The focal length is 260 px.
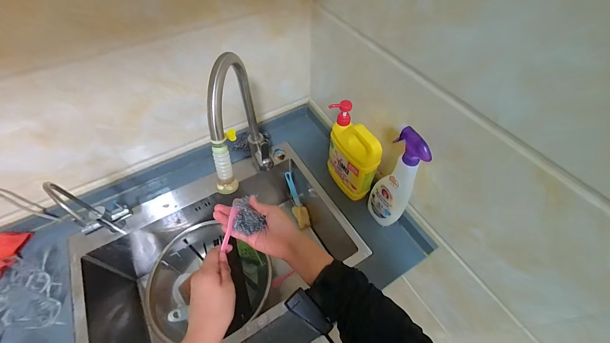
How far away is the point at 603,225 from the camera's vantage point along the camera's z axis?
323 mm

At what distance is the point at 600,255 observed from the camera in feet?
1.116

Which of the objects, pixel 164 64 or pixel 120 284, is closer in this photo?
pixel 164 64

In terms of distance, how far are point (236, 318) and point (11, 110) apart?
653 millimetres

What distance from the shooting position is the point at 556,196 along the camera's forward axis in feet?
1.190

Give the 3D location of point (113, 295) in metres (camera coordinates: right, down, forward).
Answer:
(-0.573, 0.369, 0.767)

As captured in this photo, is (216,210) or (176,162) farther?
(176,162)

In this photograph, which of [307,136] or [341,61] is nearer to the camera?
[341,61]

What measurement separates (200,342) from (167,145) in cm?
58.9

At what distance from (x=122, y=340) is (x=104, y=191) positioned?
0.447 meters

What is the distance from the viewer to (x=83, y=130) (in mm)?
601

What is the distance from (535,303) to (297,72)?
0.784m

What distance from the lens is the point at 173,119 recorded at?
70.6 cm

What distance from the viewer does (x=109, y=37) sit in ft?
1.711

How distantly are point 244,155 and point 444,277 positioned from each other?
65.6cm

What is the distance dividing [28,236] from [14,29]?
19.80 inches

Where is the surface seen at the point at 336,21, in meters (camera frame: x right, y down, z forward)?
(0.076, -0.357, 0.612)

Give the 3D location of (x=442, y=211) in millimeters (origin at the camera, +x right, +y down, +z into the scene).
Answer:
(301, 87, 561)

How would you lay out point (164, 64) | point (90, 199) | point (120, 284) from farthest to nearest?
point (120, 284) > point (90, 199) > point (164, 64)

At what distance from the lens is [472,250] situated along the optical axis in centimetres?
53.2

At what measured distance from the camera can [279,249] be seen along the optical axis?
399 mm

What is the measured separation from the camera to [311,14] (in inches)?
26.87

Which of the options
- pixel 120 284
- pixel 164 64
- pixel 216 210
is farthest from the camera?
pixel 120 284
